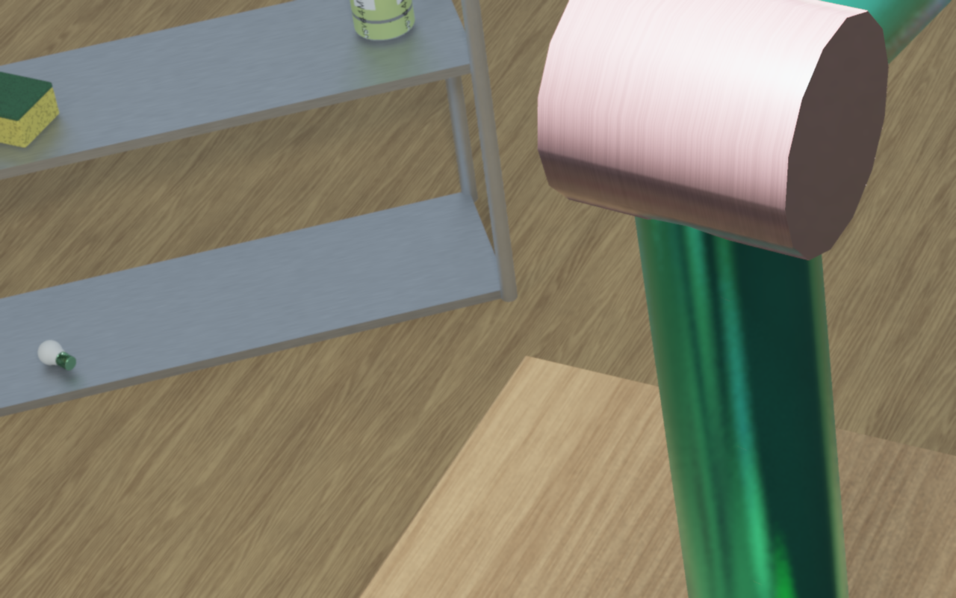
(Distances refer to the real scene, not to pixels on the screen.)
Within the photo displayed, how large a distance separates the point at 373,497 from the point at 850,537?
119.2cm

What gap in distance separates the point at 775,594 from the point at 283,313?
74.25 inches

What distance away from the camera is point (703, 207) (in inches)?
39.42

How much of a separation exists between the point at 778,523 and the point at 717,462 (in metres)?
0.046

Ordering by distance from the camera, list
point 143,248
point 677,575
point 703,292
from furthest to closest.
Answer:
point 143,248 > point 677,575 > point 703,292

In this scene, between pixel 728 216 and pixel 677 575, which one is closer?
pixel 728 216

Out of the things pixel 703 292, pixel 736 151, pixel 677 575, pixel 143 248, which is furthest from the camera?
pixel 143 248

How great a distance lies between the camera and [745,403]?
1089 millimetres

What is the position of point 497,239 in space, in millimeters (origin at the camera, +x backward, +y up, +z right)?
(-2955, 66, 22)

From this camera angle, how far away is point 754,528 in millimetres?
1140

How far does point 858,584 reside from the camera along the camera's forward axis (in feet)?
5.289

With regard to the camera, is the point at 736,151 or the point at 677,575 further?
the point at 677,575

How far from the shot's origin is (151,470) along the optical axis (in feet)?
9.368

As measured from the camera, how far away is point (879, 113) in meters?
1.042

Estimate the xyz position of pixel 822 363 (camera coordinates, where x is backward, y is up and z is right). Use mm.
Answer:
(-1104, -27, 143)

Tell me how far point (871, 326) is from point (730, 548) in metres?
1.787

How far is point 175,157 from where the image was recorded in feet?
10.834

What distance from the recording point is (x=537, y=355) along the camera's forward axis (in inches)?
115.46

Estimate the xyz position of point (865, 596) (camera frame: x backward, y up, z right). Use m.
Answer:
(-1.604, -0.179, 0.233)

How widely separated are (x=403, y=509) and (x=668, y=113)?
5.923 ft

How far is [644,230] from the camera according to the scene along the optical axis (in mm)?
1053

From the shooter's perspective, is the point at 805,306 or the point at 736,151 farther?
the point at 805,306

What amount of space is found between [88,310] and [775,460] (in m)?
2.032
